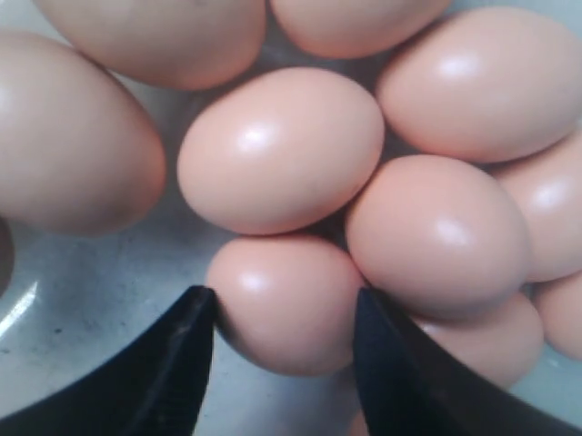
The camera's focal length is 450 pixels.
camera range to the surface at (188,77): 102 mm
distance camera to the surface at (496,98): 106 mm
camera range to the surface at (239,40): 99 mm
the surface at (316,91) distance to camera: 103 mm
